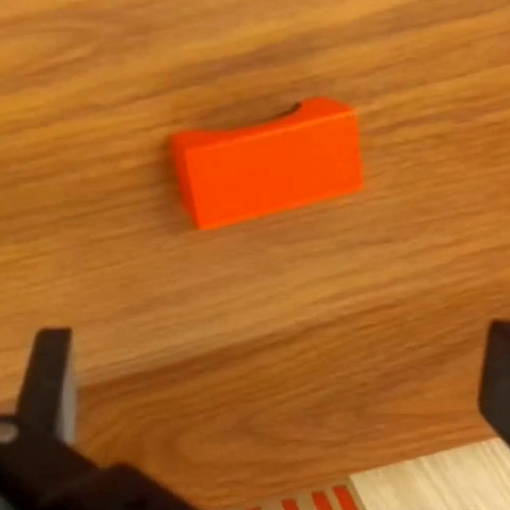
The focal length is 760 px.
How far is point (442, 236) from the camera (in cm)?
30.5
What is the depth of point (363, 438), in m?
0.335
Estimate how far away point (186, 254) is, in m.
0.293
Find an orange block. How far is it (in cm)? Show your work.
Location: (257, 170)
Opposite edges: (181, 184), (358, 138)
Span in pixels = sqrt((358 - 181)^2 + (184 - 138)^2) = 183 px
Actual span ≈ 6.0 cm
Distance from the camera = focal length * actual span / span in pixels = 760 * 6.0 / 183 = 24.9 cm
